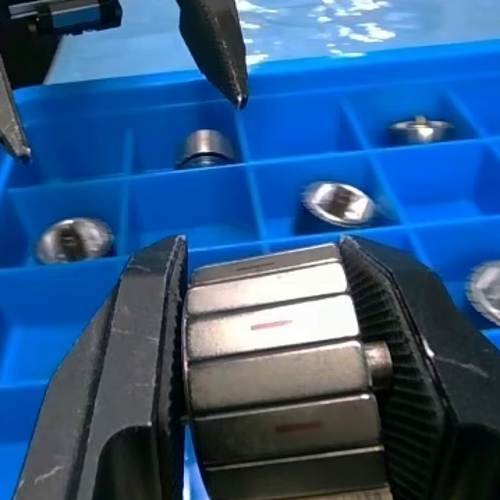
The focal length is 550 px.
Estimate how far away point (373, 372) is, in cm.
7.2
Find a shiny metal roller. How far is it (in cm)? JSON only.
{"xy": [280, 375], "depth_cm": 7.3}
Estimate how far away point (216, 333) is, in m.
0.08
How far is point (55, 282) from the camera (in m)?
0.21
